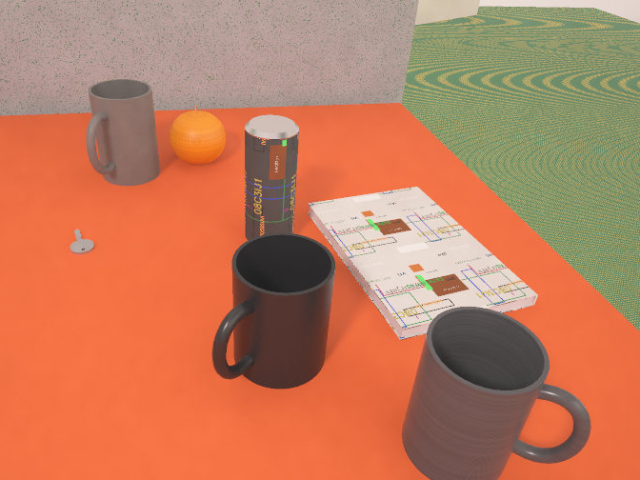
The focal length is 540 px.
* **real distance the mug @ <474, 416> to the can @ <270, 175>:** 29.8 centimetres
* **real distance point <371, 432> to the book @ <415, 258>:** 21.4 centimetres
* **the can @ <270, 175> observed depth:** 52.8 centimetres
* **the book @ <415, 258> depth from viewpoint:** 56.6 centimetres
* **dist point <388, 235> to point <3, 96>:** 63.6 centimetres
* **distance from point <310, 212> to point <293, 192>:** 9.0 centimetres
